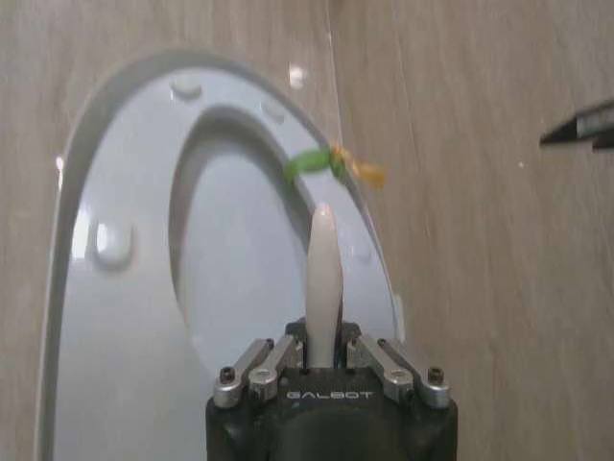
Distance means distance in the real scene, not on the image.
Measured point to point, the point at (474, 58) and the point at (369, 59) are 0.33 metres apart.
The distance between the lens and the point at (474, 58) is 0.66 metres.
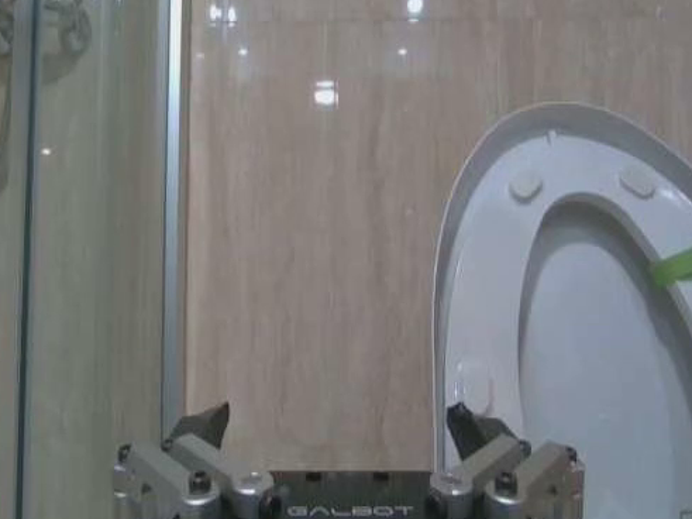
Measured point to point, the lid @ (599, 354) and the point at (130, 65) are 0.74 metres apart.
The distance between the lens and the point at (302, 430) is 0.84 metres.
